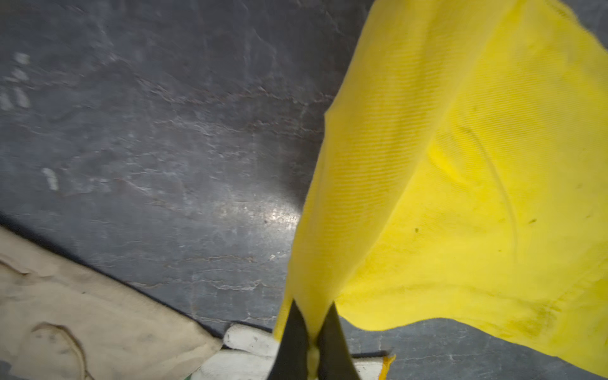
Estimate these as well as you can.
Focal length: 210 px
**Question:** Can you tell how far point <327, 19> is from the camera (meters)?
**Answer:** Roughly 0.128 m from the viewpoint.

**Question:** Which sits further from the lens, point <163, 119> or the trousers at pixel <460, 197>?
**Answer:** Farther: the trousers at pixel <460, 197>

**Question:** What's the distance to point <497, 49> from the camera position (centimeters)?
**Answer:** Maybe 13.0 cm.

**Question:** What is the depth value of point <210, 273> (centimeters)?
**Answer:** I'd say 18.4 cm.

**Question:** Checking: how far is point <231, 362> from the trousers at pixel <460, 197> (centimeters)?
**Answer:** roughly 26.1 cm

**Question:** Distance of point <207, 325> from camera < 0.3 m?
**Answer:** yep

